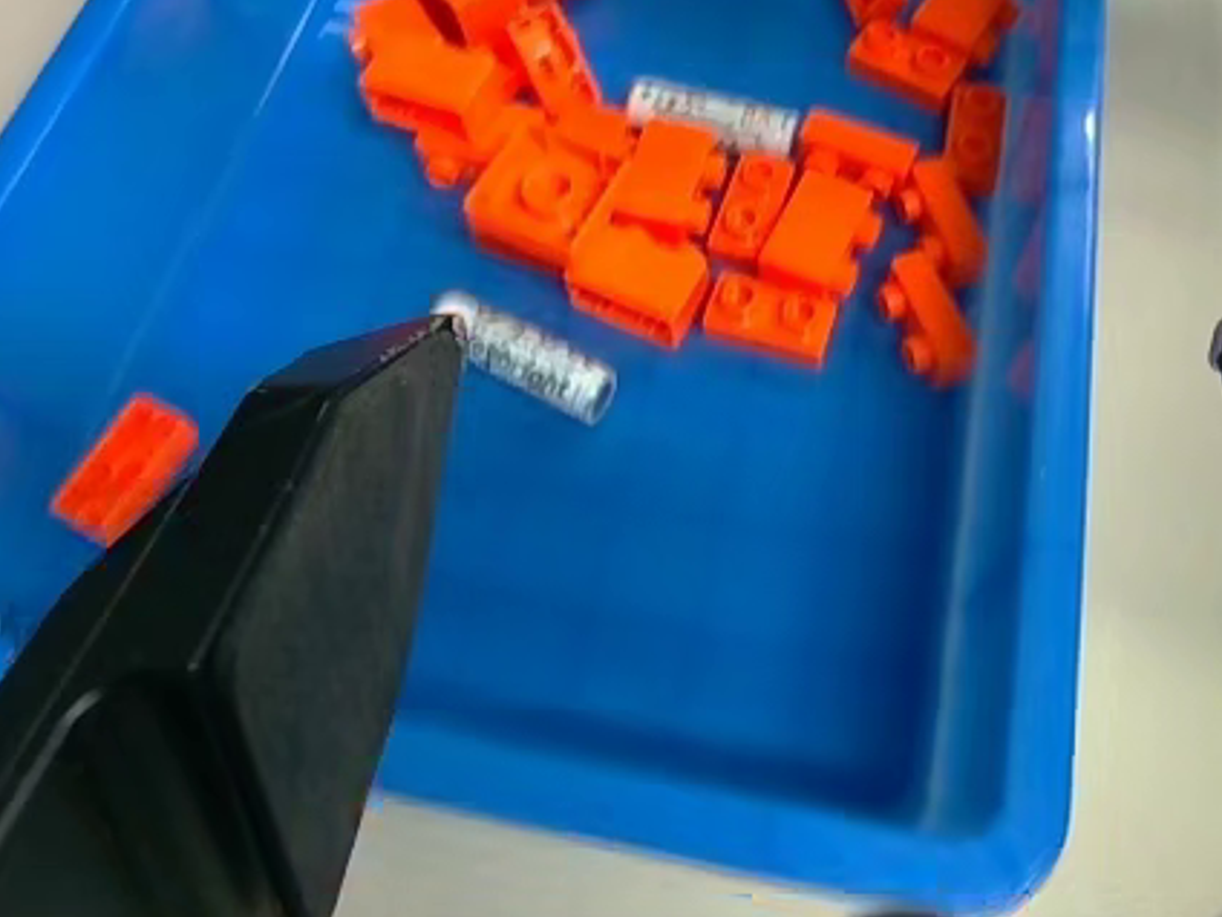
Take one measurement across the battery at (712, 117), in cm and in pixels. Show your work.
Physical span ≈ 4.4 cm
Edges: (628, 98), (794, 137)
Apparent span = √((794 - 628)² + (137 - 98)²) = 171 px
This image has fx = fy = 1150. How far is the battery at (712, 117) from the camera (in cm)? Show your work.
Distance = focal length · physical span / apparent span = 1150 · 4.4 / 171 = 29.6 cm
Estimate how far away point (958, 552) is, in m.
0.238
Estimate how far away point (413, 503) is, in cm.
8.8
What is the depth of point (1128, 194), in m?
0.299
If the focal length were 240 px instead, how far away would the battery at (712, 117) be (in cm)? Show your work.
Distance = focal length · physical span / apparent span = 240 · 4.4 / 171 = 6.2 cm
